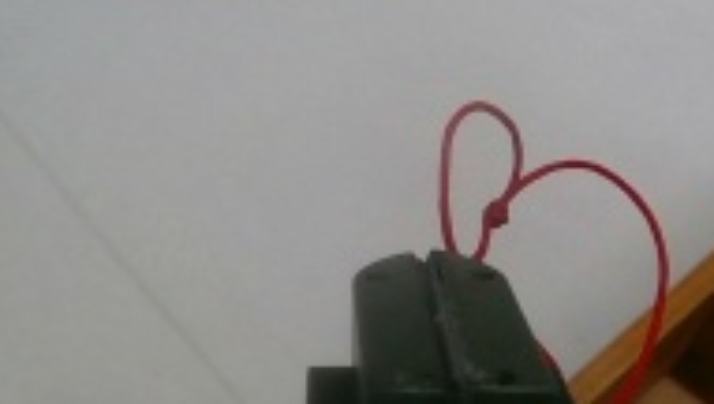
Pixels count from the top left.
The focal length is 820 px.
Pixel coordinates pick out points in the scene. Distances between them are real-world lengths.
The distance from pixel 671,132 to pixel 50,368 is 21.7 centimetres.
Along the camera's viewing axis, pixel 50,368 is 23.7 centimetres out.
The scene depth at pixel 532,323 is 23.9 centimetres.
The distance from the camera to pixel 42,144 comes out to 29.3 centimetres.
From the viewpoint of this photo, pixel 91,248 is 26.3 centimetres away.
